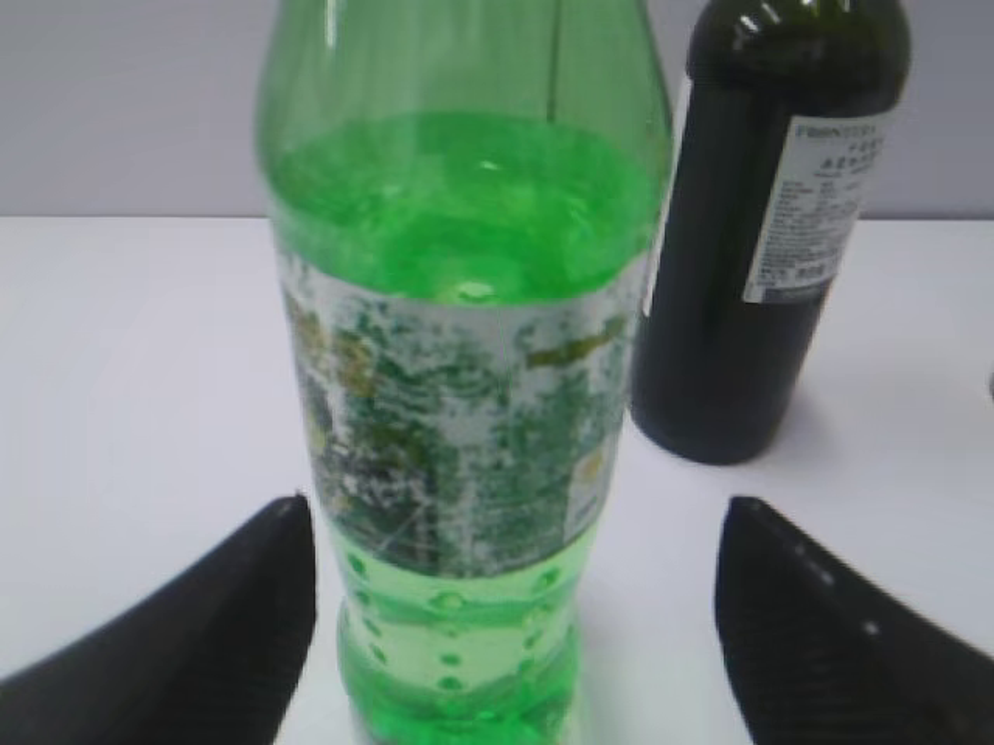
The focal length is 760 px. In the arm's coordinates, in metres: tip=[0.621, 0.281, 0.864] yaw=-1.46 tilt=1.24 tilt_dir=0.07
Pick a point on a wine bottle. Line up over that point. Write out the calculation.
Wine bottle: at (792, 89)
Where the gripper would land: below the image
Gap right in the image ≈ 0.068 m
Gap up in the image ≈ 0.124 m
Image right, in the arm's axes = (cos(yaw), sin(yaw)) = (cos(-1.46), sin(-1.46)) = (0.111, -0.994)
Image up, in the arm's axes = (-sin(yaw), cos(yaw)) = (0.994, 0.111)
Move = gap right · image right + gap up · image up = 0.068 · (0.111, -0.994) + 0.124 · (0.994, 0.111) = (0.131, -0.054) m
Target = tip + move = (0.621, 0.281) + (0.131, -0.054) = (0.752, 0.227) m
Distance to move = √(0.131² + (-0.054)²) = 0.142 m
Lined up to begin with (within 0.02 m)? 0.142 ≥ 0.02, so no
